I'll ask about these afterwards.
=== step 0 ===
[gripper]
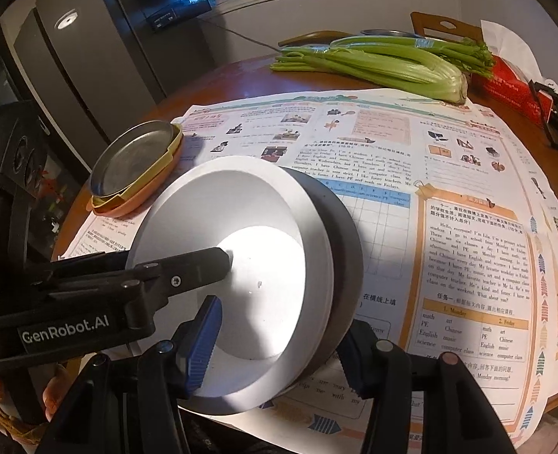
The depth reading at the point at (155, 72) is 30 inches.
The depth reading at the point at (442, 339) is 4 inches.
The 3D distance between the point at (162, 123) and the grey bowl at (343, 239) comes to 12 inches.
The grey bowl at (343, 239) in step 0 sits 3 inches from the camera.
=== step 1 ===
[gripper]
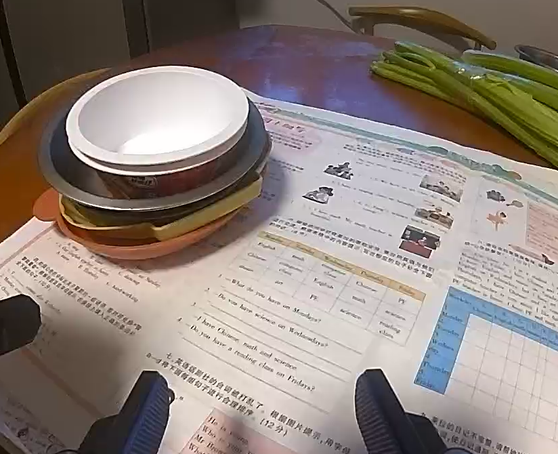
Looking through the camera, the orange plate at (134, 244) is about 9 inches away.
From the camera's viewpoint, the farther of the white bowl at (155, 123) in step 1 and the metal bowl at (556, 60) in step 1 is the metal bowl.
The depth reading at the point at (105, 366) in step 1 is 8 inches.
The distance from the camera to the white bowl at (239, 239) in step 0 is 5 inches.
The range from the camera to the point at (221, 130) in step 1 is 9 inches.
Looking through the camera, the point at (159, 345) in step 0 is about 3 inches away.
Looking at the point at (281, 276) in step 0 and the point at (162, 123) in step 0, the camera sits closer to the point at (281, 276) in step 0.
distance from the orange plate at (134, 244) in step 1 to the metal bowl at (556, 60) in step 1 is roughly 28 inches
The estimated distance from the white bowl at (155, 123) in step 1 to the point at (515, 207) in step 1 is 11 inches.
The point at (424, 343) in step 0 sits 4 inches from the camera.
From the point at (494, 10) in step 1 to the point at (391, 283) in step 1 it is 53 inches.
